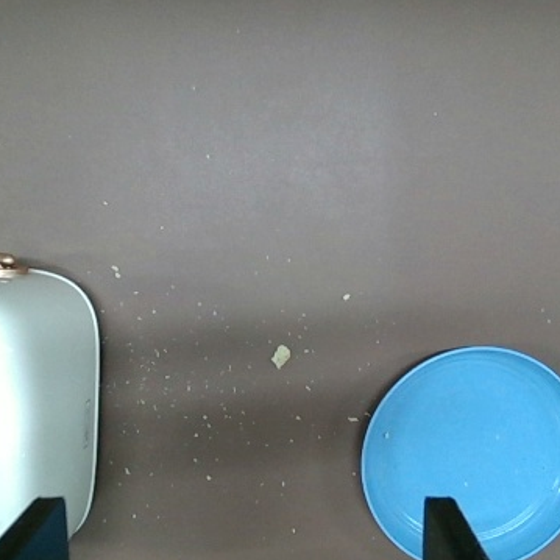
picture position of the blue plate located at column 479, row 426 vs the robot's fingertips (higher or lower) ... higher
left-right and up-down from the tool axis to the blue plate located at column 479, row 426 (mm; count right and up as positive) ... +179, -96
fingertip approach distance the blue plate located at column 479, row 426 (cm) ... 35.5
